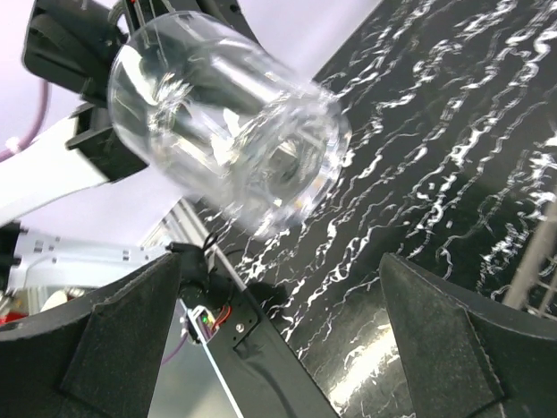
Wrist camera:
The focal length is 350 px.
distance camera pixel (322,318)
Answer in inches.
21 inches.

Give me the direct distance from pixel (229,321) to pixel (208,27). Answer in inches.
21 inches.

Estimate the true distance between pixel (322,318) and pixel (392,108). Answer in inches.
15 inches.

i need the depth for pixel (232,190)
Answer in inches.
5 inches.

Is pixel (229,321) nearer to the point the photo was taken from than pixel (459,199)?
No.

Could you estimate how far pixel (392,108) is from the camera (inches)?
25 inches.

